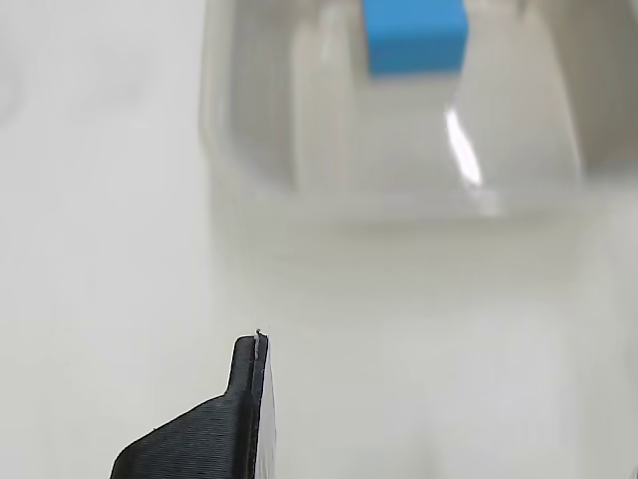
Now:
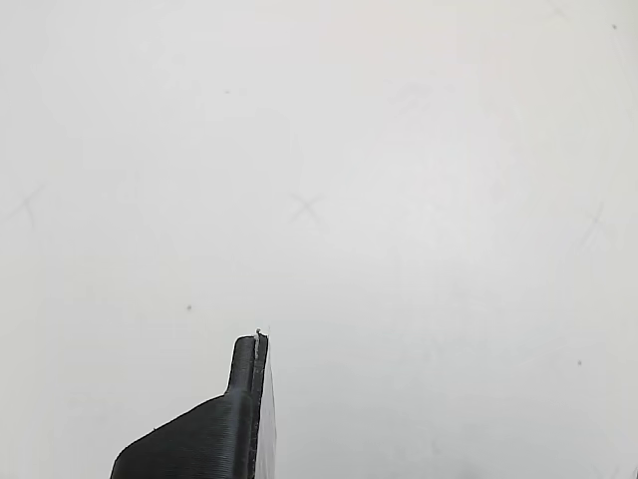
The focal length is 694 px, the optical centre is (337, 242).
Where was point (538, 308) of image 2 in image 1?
out of view
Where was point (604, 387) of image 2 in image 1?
out of view
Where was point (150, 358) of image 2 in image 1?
out of view
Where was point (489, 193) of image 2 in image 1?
out of view
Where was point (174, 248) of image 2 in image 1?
out of view
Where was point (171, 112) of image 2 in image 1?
out of view
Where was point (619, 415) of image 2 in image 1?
out of view
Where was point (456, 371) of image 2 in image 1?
out of view
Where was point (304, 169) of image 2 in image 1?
out of view
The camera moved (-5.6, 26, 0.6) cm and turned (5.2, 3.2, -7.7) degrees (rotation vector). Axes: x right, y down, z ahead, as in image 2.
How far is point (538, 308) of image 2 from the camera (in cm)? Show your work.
Same point in image 1: out of view, so can't triangulate
Estimated depth ≈ 22.4 cm
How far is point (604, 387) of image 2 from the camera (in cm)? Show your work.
Same point in image 1: out of view, so can't triangulate
Estimated depth ≈ 21.4 cm
